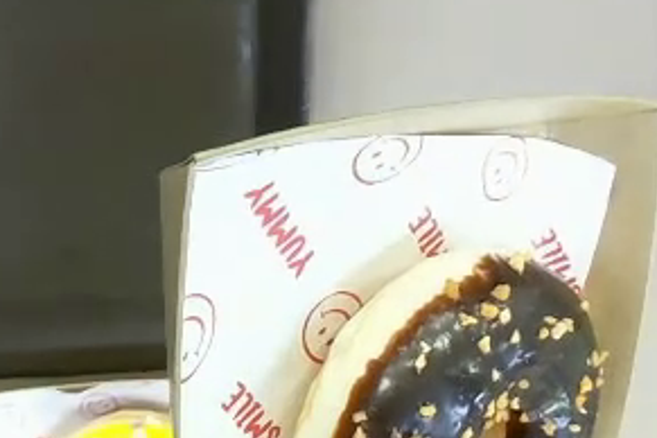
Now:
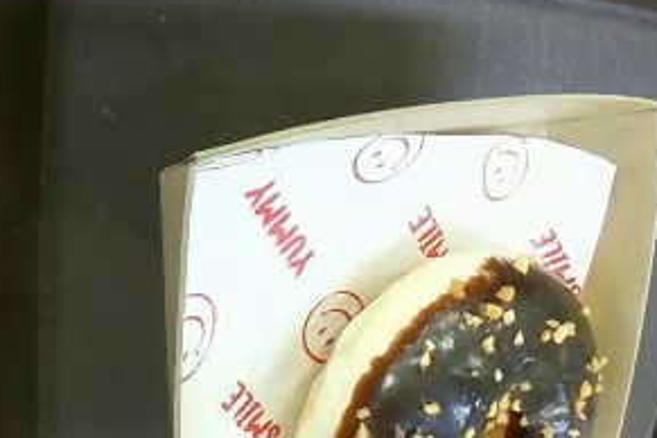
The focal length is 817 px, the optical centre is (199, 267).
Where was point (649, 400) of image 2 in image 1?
hidden
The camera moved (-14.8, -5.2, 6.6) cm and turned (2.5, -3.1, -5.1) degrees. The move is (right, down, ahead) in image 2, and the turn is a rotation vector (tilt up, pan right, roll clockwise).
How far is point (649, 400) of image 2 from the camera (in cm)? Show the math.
Match in image 1: hidden, so can't triangulate
Depth ≈ 29.8 cm
